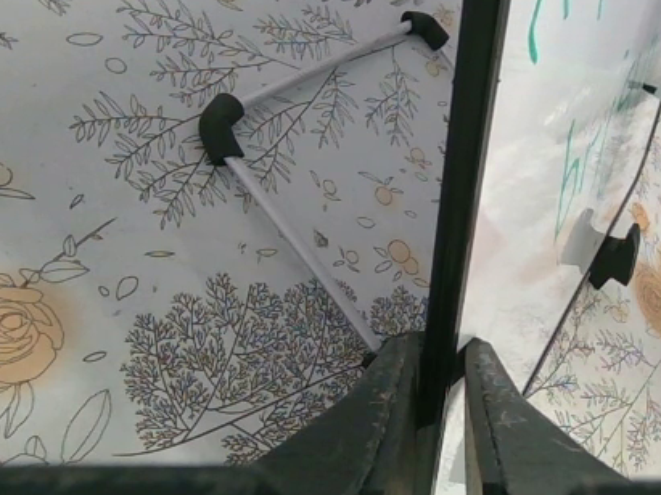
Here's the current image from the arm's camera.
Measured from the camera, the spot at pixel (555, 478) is 2.8 inches away.
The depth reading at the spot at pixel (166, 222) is 8.8 inches.
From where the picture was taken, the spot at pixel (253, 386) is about 8.5 inches away.
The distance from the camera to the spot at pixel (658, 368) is 14.0 inches.
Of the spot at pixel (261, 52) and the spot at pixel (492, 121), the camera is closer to the spot at pixel (492, 121).
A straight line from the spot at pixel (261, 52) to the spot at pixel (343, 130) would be 1.7 inches long.
